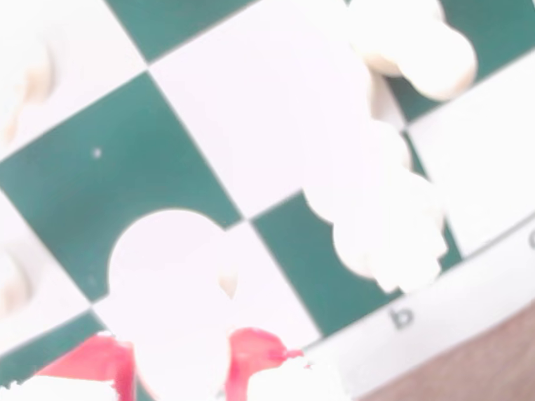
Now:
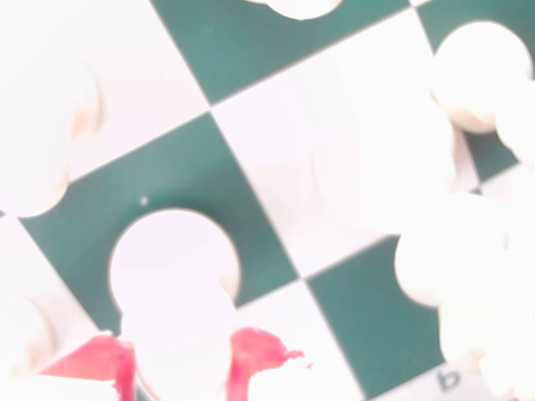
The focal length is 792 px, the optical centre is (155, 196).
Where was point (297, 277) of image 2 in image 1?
[241, 218]
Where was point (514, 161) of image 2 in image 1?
[430, 100]
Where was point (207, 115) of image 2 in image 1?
[145, 74]
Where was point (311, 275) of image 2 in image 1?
[254, 216]
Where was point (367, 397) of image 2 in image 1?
[322, 335]
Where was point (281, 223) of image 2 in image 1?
[221, 167]
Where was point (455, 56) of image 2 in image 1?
[366, 6]
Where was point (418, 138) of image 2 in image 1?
[337, 83]
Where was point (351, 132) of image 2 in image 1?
[277, 82]
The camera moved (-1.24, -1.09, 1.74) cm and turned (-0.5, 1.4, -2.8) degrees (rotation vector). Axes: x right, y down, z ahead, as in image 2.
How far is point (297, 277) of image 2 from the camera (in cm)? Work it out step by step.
In image 1: (241, 218)
Lens distortion: small
Without the rotation = (241, 218) rotated by (0.5, -1.4, 2.8) degrees = (220, 215)
Disparity in x = 220 - 297 = -77 px
Pixels from centre = 220 - 155 = 65 px
Depth = (focal length * move right - pixels from centre * move ahead) / disparity = (792 * (-1.24) - 65 * 1.74) / (-77) = (-982.08 - 113.1) / (-77) = -1095.18 / (-77) = 14.2 cm
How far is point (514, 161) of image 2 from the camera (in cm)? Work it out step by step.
In image 1: (430, 100)
Lens distortion: too large to triangulate
Estimated depth: about 13.1 cm
